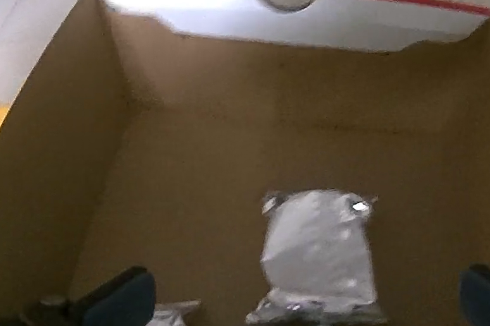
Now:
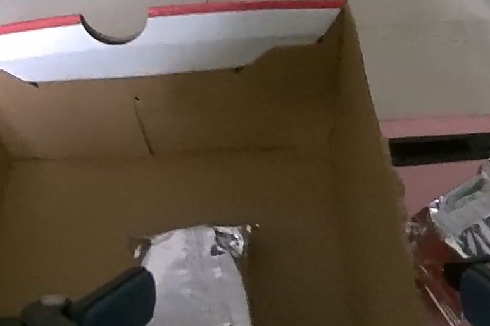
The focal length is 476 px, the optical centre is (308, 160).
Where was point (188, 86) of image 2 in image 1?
[335, 62]
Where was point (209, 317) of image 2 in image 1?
[335, 273]
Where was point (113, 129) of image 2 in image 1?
[248, 90]
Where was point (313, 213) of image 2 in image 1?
[425, 195]
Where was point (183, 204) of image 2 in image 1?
[306, 170]
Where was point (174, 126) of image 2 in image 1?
[309, 97]
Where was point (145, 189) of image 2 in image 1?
[270, 152]
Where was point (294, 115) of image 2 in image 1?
[421, 104]
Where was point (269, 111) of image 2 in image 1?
[400, 97]
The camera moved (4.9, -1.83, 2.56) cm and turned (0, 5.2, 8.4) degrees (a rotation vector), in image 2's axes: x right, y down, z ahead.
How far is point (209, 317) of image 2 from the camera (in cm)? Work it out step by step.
In image 1: (335, 273)
Lens distortion: too large to triangulate
Depth ~ 22.1 cm
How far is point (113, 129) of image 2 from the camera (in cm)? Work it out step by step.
In image 1: (248, 90)
Lens distortion: too large to triangulate
Depth ~ 28.2 cm
